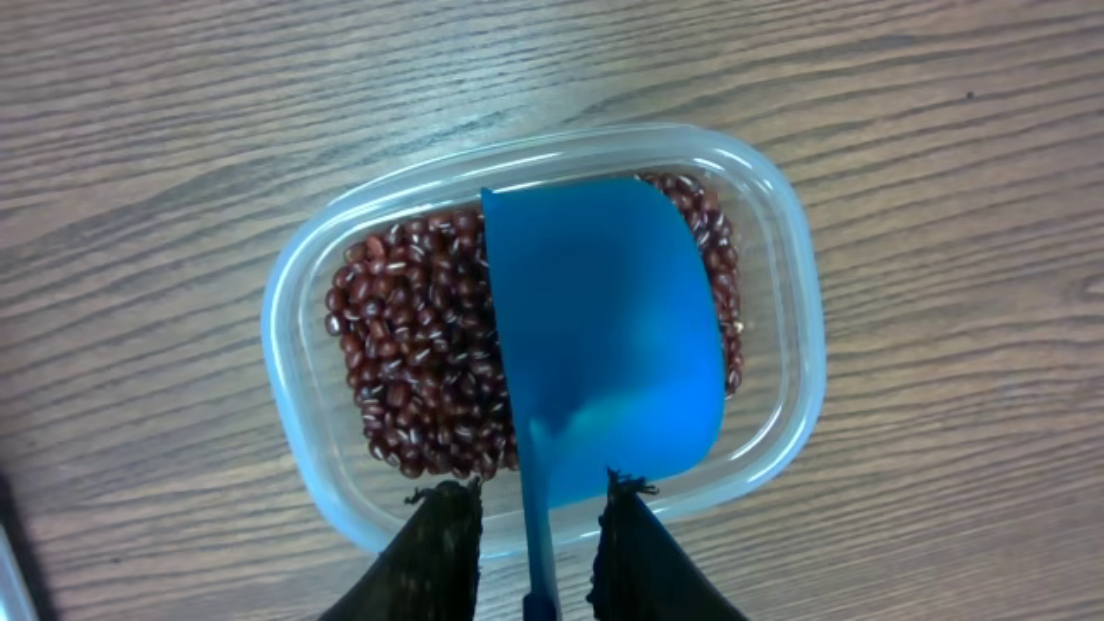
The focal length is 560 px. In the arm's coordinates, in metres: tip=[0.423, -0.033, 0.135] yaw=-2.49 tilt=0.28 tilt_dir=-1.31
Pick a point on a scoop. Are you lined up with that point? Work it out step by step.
Scoop: pixel (599, 282)
Spot straight below the gripper: (512, 334)
Offset right in the picture ≈ 0.017 m
Offset up in the picture ≈ 0.034 m
Picture right, in the arm's axes = (cos(yaw), sin(yaw)) = (cos(-2.49), sin(-2.49)) = (-0.795, -0.606)
Picture up, in the arm's axes = (-sin(yaw), cos(yaw)) = (0.606, -0.795)
Move = offset right * picture right + offset up * picture up = 0.017 * (-0.795, -0.606) + 0.034 * (0.606, -0.795) = (0.007, -0.037) m
Target = tip + move = (0.423, -0.033) + (0.007, -0.037) = (0.430, -0.070) m
Length of the move = sqrt(0.007^2 + (-0.037)^2) = 0.038 m
Lined up (within 0.02 m)? 0.038 >= 0.02, so no
